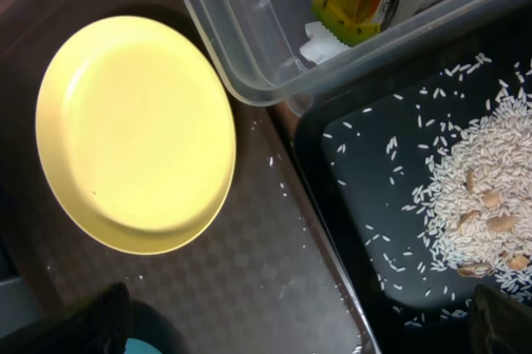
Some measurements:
- Which side of centre would the black tray @ (429, 351) appear on in a copy of this photo wrongly mirrored left-to-right twice, left or right?
(1) left (2) right
- (2) right
- To put the yellow plate @ (135, 132) dead centre, is aiming the camera a bit more to the left the correct fix?
(1) no (2) yes
- (2) yes
